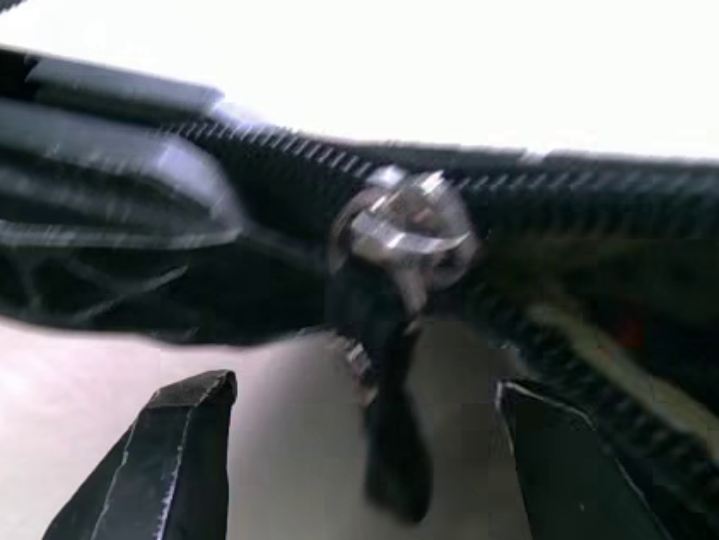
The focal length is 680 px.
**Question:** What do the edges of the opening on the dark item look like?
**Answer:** They are lined with rows of small, ridged zip teeth.

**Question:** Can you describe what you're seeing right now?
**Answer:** I see a close-up, slightly blurry view of a partly open zip on a dark item, with a shiny slider and a hanging pull tab between two gripper fingers.

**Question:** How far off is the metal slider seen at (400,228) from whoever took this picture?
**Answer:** 8.0 centimetres.

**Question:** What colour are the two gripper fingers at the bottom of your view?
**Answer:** Black

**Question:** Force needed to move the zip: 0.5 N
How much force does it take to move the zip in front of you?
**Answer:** It takes 0.5 N to move the zip.

